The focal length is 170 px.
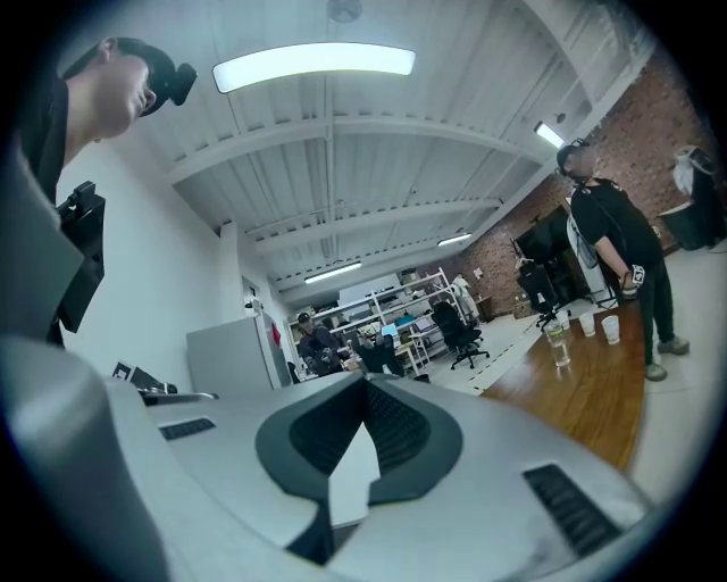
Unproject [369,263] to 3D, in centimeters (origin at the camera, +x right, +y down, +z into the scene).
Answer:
(16.4, -59.9, 440.5)

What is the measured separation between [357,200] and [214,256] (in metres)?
2.054

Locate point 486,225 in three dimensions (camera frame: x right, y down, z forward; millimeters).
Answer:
(3552, -1748, 4179)

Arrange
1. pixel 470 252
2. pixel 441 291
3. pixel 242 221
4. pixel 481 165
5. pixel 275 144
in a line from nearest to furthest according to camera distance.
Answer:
pixel 275 144 < pixel 242 221 < pixel 481 165 < pixel 441 291 < pixel 470 252

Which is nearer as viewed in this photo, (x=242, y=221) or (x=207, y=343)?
(x=207, y=343)

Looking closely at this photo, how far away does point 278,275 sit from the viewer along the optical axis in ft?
12.174

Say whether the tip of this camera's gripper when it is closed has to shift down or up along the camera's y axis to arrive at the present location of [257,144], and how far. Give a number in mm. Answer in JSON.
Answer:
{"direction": "up", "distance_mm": 1207}

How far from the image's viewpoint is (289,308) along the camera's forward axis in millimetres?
4401

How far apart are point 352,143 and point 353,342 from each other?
3.061 meters

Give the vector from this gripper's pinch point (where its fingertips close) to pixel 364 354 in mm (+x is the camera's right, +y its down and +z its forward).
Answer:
(16, 894, 2195)

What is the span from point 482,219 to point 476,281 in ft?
6.499

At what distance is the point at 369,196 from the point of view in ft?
7.987

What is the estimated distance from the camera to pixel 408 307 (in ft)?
14.654

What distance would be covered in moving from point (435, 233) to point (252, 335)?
4.873m

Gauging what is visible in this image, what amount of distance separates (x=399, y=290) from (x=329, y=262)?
6.004 ft

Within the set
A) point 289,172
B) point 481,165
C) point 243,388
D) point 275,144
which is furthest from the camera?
point 481,165

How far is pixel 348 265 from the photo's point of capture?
3543 millimetres

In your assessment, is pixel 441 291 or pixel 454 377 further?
pixel 441 291

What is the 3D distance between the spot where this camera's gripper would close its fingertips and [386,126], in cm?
196.0

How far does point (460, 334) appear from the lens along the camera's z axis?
2.776 meters

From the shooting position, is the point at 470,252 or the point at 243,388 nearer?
the point at 243,388

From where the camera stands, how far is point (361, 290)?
14.378 feet

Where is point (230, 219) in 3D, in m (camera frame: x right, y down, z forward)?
(-1.722, -0.857, 1.811)

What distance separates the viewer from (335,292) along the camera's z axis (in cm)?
448.2

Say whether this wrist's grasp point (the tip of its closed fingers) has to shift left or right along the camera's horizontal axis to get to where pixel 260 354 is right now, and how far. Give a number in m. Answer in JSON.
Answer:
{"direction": "left", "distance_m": 0.623}

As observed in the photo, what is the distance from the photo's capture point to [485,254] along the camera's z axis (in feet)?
14.940

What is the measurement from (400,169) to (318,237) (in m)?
1.571
